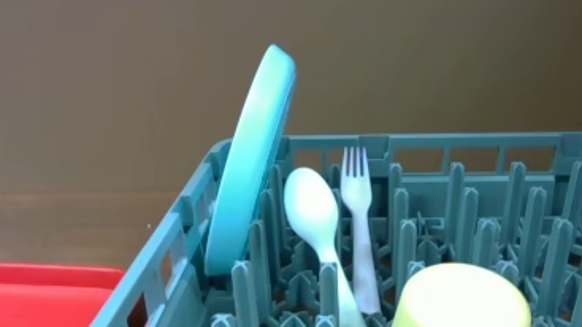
Prompt: What's the plate near column 268, row 100's width?
Response: roughly 26mm

Prompt: From the image, estimate how long the plate near column 268, row 100 really is.
Response: roughly 157mm

Prompt: Along the viewing direction, how far away is the fork?
Response: roughly 413mm

